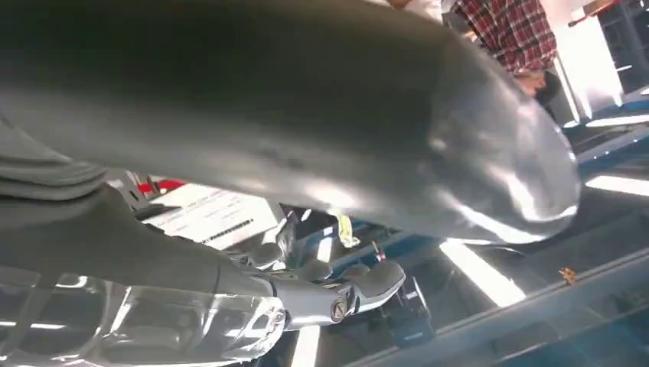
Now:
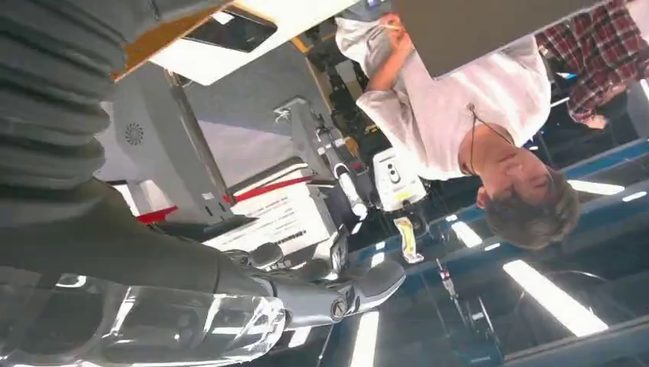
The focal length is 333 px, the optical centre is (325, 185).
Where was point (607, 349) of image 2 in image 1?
[523, 315]
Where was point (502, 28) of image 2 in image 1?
out of view
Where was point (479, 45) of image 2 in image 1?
out of view
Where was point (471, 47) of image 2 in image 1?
out of view
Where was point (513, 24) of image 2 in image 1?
out of view
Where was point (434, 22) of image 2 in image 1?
out of view
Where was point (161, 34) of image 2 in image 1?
out of view
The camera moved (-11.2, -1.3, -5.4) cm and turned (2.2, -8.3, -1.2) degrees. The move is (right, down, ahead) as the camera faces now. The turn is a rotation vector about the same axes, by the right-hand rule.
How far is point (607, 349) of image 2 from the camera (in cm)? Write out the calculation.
Same point in image 1: (523, 315)
Lens distortion: small
With the camera's turn undone = (523, 315) rotated by (-2.2, 8.3, 1.2) degrees = (596, 350)
Disparity in x = 596 - 607 = -11 px
Pixels from centre = 596 - 325 = 271 px
Depth = (focal length * move right - pixels from centre * move ahead) / disparity = (333 * (-11.2) - 271 * (-5.4)) / (-11) = (-3729.6 - (-1463.4)) / (-11) = -2266.2 / (-11) = 206.0 cm
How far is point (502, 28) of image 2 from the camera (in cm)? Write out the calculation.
Same point in image 1: out of view, so can't triangulate
Depth by eye ≈ 28.9 cm
